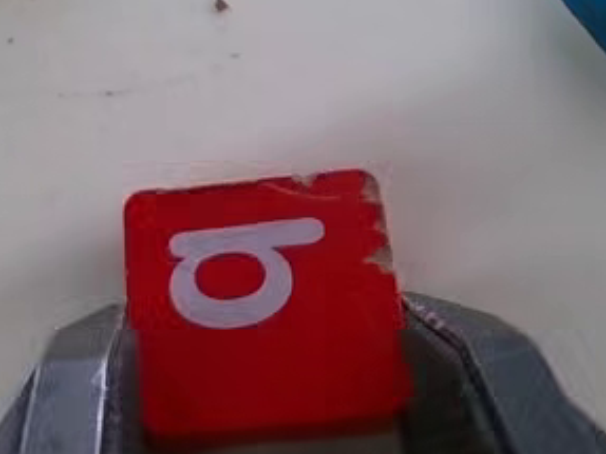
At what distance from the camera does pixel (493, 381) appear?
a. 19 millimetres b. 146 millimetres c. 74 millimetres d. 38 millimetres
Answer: c
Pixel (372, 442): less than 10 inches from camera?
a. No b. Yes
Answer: b
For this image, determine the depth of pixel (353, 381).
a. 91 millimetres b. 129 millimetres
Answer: a
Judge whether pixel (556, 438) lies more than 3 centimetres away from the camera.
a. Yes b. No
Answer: a
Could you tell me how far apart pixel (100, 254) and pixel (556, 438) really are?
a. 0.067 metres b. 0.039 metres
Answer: a
